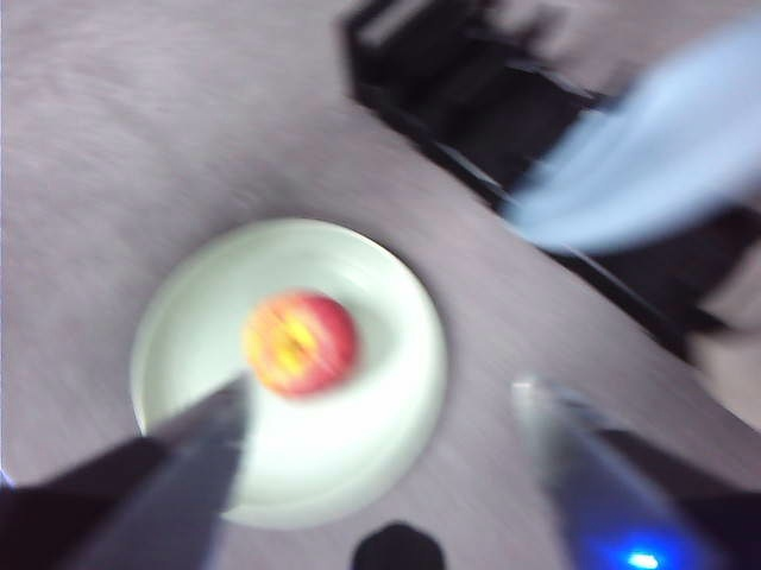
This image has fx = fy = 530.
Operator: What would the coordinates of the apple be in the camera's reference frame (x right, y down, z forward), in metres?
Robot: (-0.055, 0.031, 0.329)
